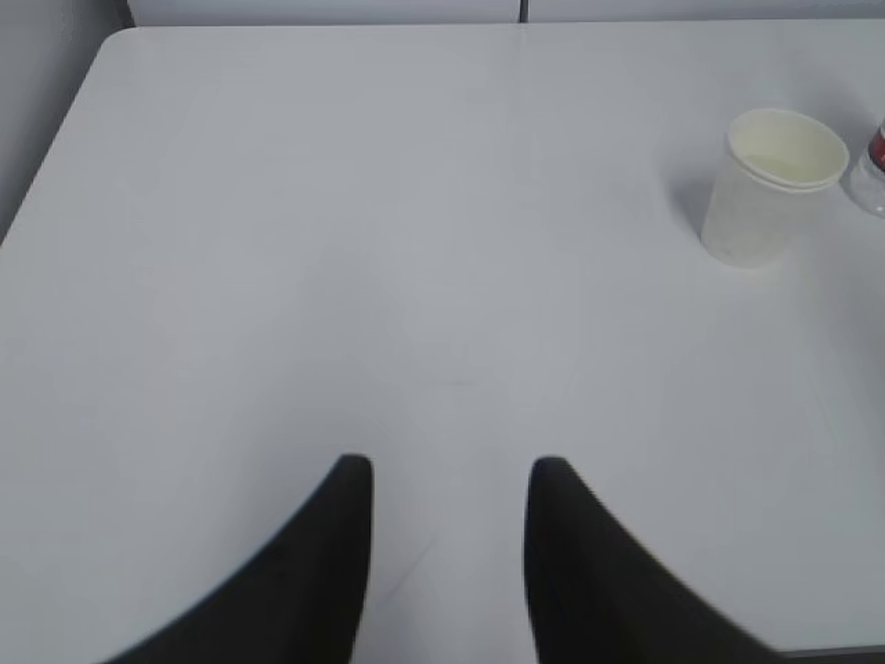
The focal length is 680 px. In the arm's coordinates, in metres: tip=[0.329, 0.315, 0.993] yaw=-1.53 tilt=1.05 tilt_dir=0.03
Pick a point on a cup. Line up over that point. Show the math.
Cup: at (768, 187)
Going straight down, the gripper lands: below the picture
Error right in the picture ≈ 0.189 m
Error up in the picture ≈ 0.260 m
Picture right, in the arm's axes = (cos(yaw), sin(yaw)) = (cos(-1.53), sin(-1.53)) = (0.041, -0.999)
Picture up, in the arm's axes = (-sin(yaw), cos(yaw)) = (0.999, 0.041)
Move = error right · picture right + error up · picture up = 0.189 · (0.041, -0.999) + 0.260 · (0.999, 0.041) = (0.267, -0.178) m
Goal = tip + move = (0.329, 0.315) + (0.267, -0.178) = (0.596, 0.137) m
Length of the move = √(0.267² + (-0.178)²) = 0.321 m
Lined up before the move (within 0.02 m)? 0.321 ≥ 0.02, so no
